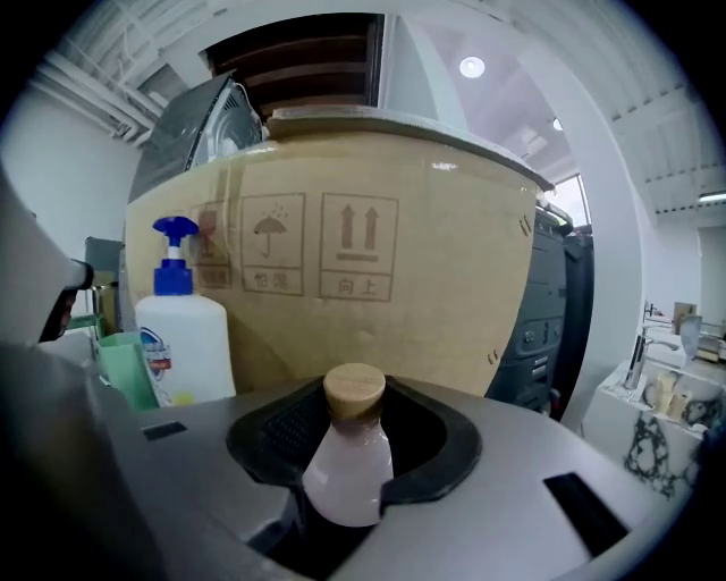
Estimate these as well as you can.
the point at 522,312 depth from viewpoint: 35.7 centimetres.
